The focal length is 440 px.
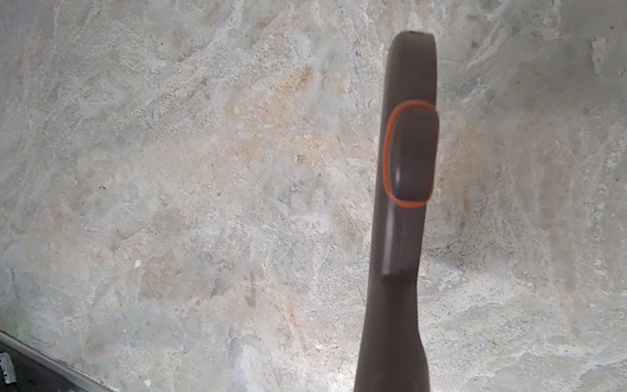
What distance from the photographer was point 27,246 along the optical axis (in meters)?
0.543

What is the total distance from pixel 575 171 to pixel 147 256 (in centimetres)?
38.3

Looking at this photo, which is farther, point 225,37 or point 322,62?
point 225,37

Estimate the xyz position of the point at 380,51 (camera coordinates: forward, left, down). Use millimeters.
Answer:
(354, -53, -99)

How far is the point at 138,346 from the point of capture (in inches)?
17.78

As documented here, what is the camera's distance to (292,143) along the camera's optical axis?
0.385 metres

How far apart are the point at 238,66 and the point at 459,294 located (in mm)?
262

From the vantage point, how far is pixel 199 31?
44.2cm

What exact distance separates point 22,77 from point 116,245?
22.0 centimetres

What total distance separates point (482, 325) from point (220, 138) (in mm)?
270

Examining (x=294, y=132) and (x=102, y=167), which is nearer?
(x=294, y=132)

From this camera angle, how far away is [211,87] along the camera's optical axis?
0.430m

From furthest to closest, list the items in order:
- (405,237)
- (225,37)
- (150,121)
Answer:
(150,121)
(225,37)
(405,237)

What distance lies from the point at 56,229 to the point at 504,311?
1.538 ft

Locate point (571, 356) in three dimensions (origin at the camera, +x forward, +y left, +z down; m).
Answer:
(0.266, -0.173, 0.101)

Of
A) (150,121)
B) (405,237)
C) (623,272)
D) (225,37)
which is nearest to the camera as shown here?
(405,237)

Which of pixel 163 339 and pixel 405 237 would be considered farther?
pixel 163 339

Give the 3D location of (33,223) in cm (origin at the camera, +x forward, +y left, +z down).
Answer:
(53.8, 30.6, 3.5)

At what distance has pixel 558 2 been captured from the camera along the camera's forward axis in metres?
0.296

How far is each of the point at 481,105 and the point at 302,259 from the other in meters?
0.178

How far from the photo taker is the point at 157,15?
468 millimetres

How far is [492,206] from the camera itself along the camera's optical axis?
302 millimetres

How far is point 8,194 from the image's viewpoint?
56.2cm
